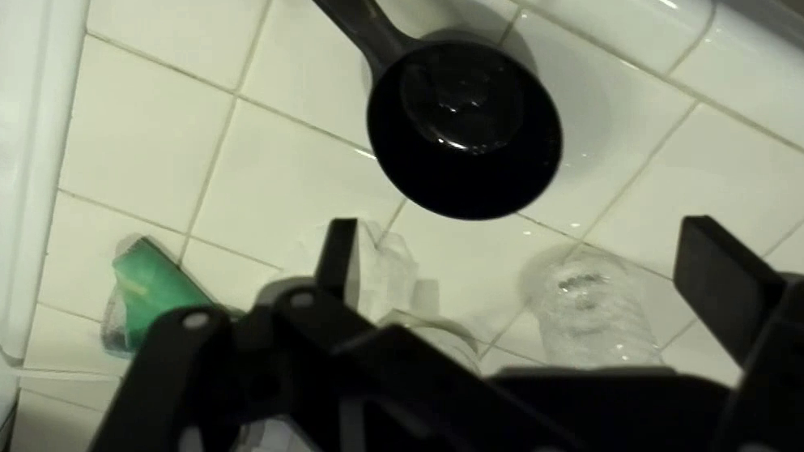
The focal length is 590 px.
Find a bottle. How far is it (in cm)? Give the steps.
Location: (595, 329)
Edges: (540, 329), (637, 300)
Apparent span = √((637 - 540)² + (329 - 300)²) = 101 px
Actual span ≈ 6.2 cm
Distance = focal length × actual span / apparent span = 590 × 6.2 / 101 = 36.2 cm
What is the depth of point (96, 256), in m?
0.396
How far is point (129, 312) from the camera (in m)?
0.406
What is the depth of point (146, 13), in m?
0.301
